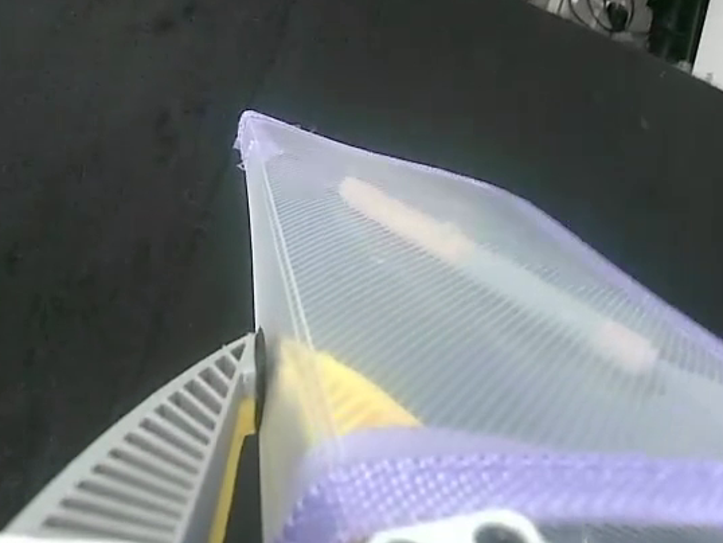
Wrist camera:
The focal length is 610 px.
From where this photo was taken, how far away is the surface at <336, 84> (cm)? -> The depth is 31 centimeters.
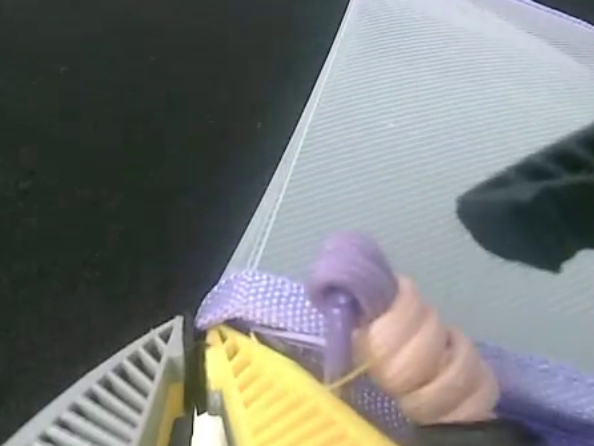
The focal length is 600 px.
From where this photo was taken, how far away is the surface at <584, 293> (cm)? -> The depth is 21 centimeters.
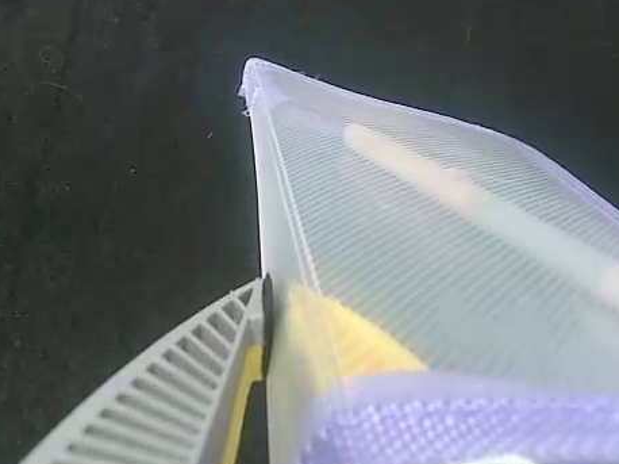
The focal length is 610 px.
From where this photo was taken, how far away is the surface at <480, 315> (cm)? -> The depth is 19 centimeters.
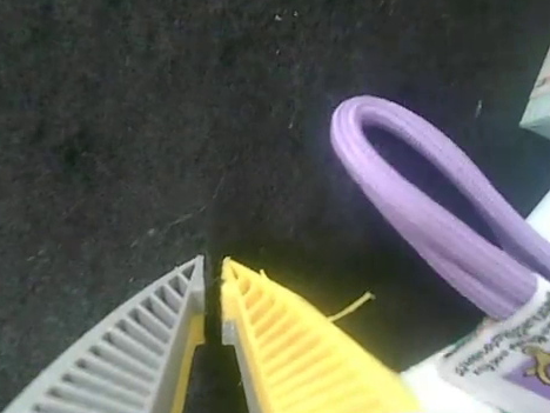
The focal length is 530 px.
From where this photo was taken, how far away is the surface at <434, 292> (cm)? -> The depth is 14 centimeters.
